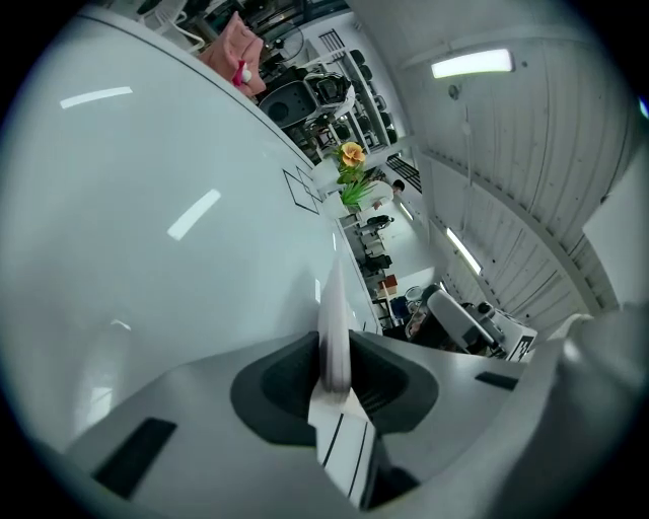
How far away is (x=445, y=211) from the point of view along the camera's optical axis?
3123 mm

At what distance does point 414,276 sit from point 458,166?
3.167 metres

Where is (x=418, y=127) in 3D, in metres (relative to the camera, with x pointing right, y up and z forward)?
(1.912, 2.748, 2.360)

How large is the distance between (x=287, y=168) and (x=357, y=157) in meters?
0.175

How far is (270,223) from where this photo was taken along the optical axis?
146 mm

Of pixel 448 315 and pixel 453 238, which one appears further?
pixel 453 238

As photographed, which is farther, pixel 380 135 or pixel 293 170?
pixel 380 135

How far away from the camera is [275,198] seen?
0.560 feet

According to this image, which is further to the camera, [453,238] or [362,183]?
[453,238]

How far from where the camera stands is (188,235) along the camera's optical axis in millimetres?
68

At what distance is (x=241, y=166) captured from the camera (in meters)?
0.129

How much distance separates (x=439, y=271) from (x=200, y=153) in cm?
526.4

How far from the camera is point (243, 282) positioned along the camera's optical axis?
9.4 cm

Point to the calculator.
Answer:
(334, 341)

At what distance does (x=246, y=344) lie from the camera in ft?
0.256

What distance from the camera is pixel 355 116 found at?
6.999 ft

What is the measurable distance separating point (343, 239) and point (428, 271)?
188.14 inches

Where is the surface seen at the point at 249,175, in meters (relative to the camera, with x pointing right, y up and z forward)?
(-0.080, 0.084, 0.137)
